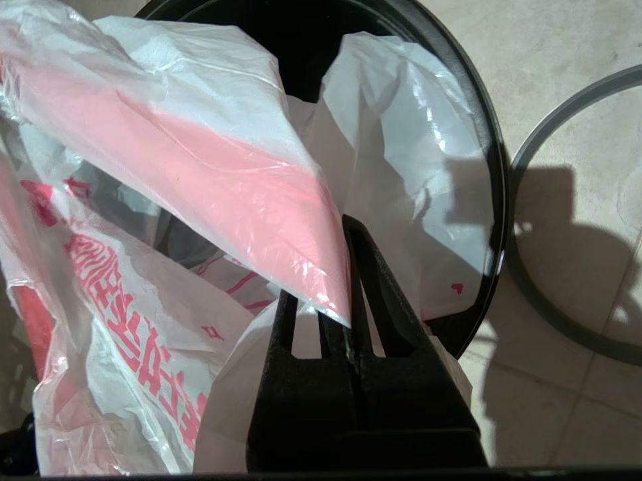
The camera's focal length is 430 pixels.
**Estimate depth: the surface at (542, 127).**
0.39 metres

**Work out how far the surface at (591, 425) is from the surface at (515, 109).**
0.30 metres

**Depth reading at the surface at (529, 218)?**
0.42 metres

